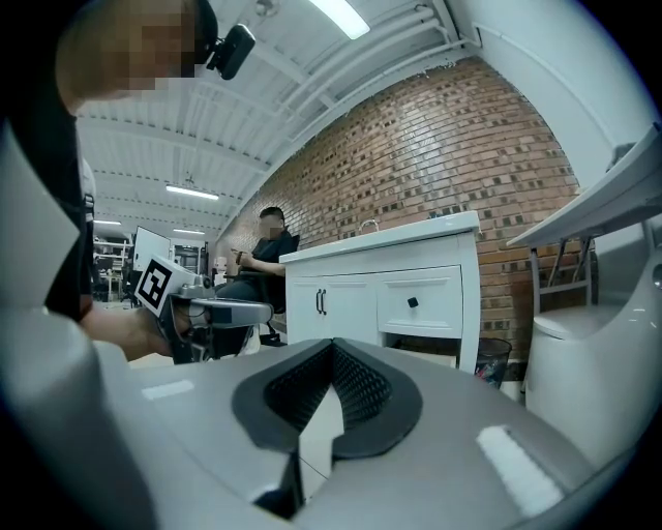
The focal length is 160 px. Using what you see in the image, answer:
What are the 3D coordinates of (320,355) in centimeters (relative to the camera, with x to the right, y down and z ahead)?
(-0.8, 6.1, 9.4)

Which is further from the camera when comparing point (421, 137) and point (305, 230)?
point (305, 230)

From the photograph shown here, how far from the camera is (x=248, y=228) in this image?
302.8 centimetres

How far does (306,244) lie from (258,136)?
2.105 m

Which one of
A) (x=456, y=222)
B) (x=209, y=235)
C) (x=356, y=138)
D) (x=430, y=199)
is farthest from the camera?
(x=209, y=235)

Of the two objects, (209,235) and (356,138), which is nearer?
(356,138)

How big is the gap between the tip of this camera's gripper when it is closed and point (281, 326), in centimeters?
214.3

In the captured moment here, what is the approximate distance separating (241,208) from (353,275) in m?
4.105

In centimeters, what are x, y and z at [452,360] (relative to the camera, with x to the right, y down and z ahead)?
(39.3, 31.9, 38.4)

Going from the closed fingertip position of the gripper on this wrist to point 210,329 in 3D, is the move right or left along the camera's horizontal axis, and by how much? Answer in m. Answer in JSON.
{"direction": "left", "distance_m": 0.173}

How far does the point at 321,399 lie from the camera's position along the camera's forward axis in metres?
0.091

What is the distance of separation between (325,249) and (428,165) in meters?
0.880

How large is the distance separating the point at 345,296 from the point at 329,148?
1588 millimetres

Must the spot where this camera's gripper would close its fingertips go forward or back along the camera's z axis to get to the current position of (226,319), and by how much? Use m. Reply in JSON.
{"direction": "forward", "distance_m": 0.060}

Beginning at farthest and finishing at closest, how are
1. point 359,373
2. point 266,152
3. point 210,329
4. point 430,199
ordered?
point 266,152
point 430,199
point 210,329
point 359,373

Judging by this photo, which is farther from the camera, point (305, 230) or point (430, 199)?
point (305, 230)

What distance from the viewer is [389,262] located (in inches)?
21.22

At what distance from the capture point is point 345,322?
659 millimetres

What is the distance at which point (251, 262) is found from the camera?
99.4cm

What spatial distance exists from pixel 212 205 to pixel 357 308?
4958 millimetres

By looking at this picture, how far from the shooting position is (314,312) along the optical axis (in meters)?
0.796

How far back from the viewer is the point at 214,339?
0.191 meters

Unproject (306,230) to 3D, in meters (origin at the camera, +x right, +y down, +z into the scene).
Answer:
(-0.270, -0.349, 1.625)

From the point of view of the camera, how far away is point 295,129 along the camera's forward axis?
192.6 centimetres

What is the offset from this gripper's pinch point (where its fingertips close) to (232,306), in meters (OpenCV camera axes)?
(-0.118, 0.002, 0.065)

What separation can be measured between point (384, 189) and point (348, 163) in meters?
0.506

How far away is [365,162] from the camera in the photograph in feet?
3.780
